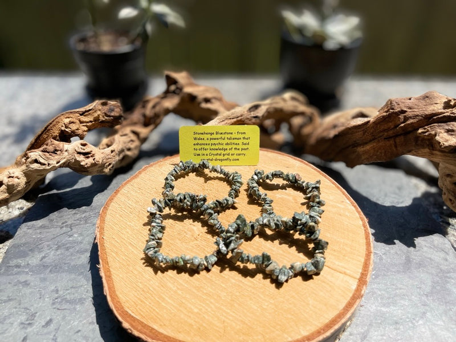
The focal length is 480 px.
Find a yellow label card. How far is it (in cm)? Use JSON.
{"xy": [220, 144], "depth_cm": 40.2}
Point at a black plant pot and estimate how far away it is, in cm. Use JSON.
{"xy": [317, 70], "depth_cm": 56.9}
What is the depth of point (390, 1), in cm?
74.8
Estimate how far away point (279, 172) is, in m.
0.389
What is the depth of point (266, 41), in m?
0.795
